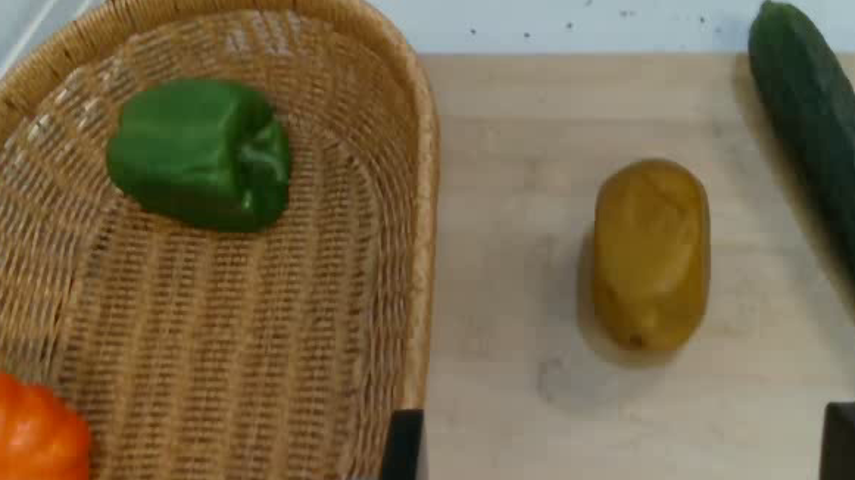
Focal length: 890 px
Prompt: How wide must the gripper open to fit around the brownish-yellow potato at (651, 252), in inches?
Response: 2.0 in.

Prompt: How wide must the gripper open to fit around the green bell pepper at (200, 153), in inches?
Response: 3.6 in.

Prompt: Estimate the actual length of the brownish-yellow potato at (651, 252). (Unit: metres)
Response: 0.088 m.

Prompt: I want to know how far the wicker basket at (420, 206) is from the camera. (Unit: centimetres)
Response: 38.3 cm.

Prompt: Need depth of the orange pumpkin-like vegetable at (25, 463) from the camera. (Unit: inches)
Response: 15.3 in.

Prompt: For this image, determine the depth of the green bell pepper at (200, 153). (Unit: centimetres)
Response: 43.6 cm.

